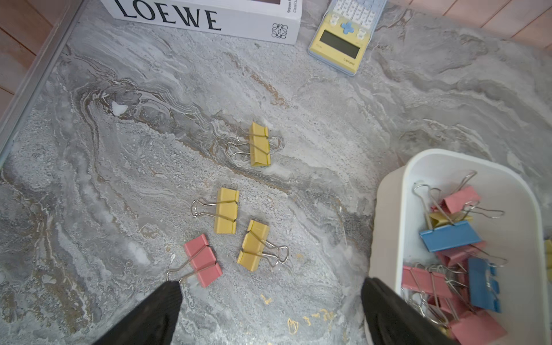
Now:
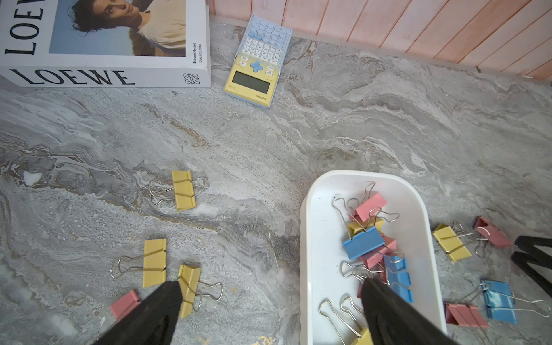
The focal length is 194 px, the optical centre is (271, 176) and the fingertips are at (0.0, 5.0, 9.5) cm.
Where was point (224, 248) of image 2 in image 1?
[293, 213]
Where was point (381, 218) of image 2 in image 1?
[473, 214]
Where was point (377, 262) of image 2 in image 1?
[457, 262]
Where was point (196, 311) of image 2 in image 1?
[260, 268]
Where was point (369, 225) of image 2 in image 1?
[457, 219]
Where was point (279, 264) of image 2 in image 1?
[347, 241]
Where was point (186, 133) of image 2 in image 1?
[265, 89]
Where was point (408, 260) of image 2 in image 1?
[500, 266]
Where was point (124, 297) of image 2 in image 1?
[195, 240]
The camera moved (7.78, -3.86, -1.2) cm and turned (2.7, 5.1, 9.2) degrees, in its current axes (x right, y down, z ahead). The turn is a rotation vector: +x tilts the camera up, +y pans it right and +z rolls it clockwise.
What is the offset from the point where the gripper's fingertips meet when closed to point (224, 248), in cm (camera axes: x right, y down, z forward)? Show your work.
Match in image 1: (293, 213)
Lens distortion: small
Without the rotation = (293, 213) rotated by (-2.7, -5.1, -9.2) degrees = (282, 220)
Shift in x = 282 − 224 = 58 px
Pixels from centre = 282 − 271 = 11 px
Depth = (focal length × move right − pixels from centre × move ahead) / shift = (194 × 7.78 − 11 × (-1.2)) / 58 = (1509.32 − (-13.2)) / 58 = 1522.52 / 58 = 26.3 cm
Right of the camera ≈ -6.3 cm
Down from the camera ≈ 9.1 cm
Offset = (right, down, depth) − fingertips = (-6.3, 9.1, 26.3) − (0.0, 5.0, 9.5) = (-6.3, 4.1, 16.8) cm
Between the fingers? no
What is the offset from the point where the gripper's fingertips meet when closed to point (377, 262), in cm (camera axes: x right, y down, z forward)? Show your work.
Match in image 1: (457, 262)
Lens distortion: small
Without the rotation = (457, 262) rotated by (-2.7, -5.1, -9.2) degrees = (440, 238)
Shift in x = 440 − 377 = 63 px
Pixels from centre = 440 − 271 = 169 px
Depth = (focal length × move right − pixels from centre × move ahead) / shift = (194 × 7.78 − 169 × (-1.2)) / 63 = (1509.32 − (-202.8)) / 63 = 1712.12 / 63 = 27.2 cm
Right of the camera ≈ 15.1 cm
Down from the camera ≈ 11.3 cm
Offset = (right, down, depth) − fingertips = (15.1, 11.3, 27.2) − (0.0, 5.0, 9.5) = (15.1, 6.3, 17.7) cm
Between the fingers? no
